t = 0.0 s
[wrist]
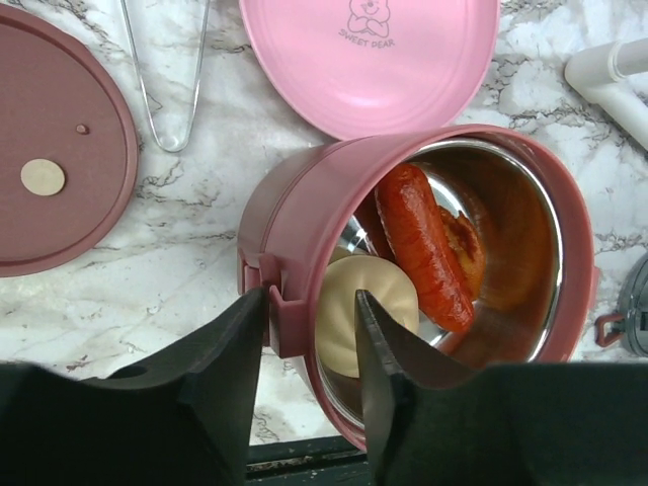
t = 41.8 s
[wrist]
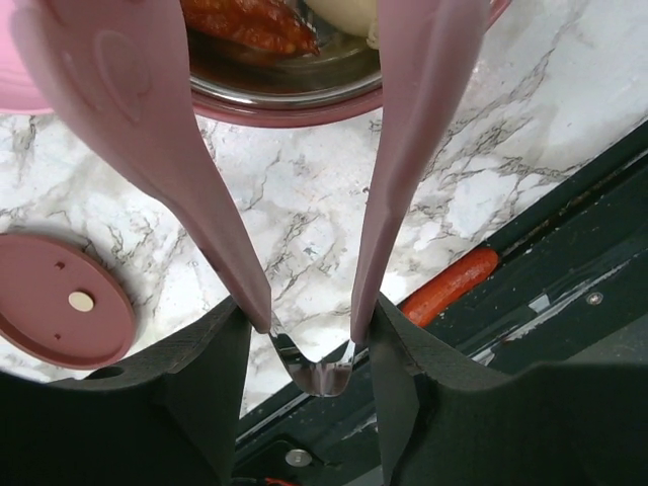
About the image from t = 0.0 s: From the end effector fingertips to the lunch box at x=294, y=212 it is 4.3 cm.
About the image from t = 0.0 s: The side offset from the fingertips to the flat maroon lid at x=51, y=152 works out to 15.3 cm left.
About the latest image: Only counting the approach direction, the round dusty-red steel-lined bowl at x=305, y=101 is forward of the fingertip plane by 2.8 cm.
